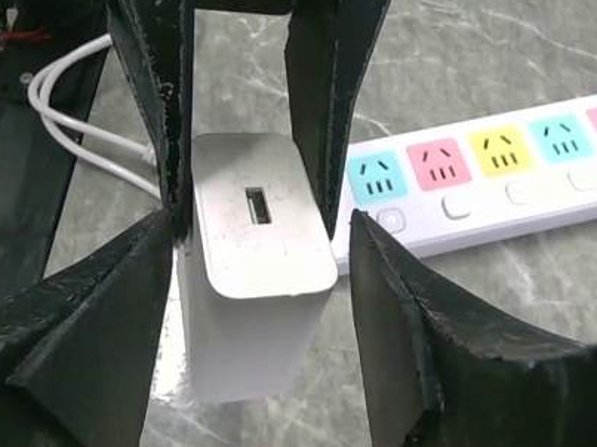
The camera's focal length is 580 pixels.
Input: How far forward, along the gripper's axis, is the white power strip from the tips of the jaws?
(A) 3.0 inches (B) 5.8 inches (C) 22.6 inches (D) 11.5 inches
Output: (B) 5.8 inches
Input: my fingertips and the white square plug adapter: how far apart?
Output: 0.6 inches.
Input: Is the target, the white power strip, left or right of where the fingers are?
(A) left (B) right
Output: (B) right
